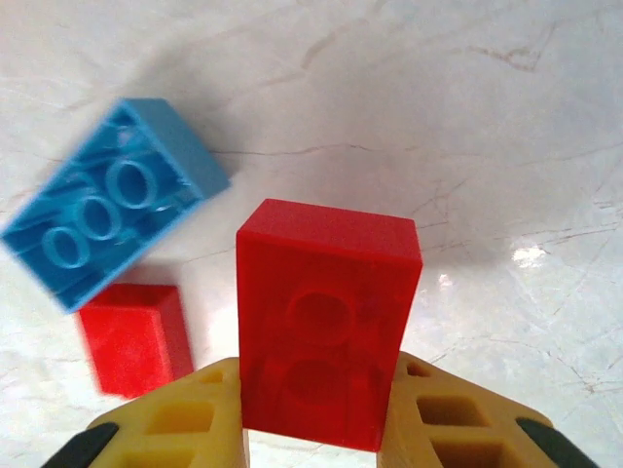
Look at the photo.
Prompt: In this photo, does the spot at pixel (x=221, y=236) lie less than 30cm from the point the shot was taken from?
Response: yes

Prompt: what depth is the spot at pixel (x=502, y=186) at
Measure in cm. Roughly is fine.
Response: Its depth is about 10cm.

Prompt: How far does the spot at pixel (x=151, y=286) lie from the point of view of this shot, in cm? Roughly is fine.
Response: The spot at pixel (x=151, y=286) sits about 14cm away.

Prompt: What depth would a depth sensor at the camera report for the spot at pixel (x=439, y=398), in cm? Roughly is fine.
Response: Estimated at 7cm.

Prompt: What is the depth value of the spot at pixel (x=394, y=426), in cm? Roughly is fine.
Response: That's 6cm.

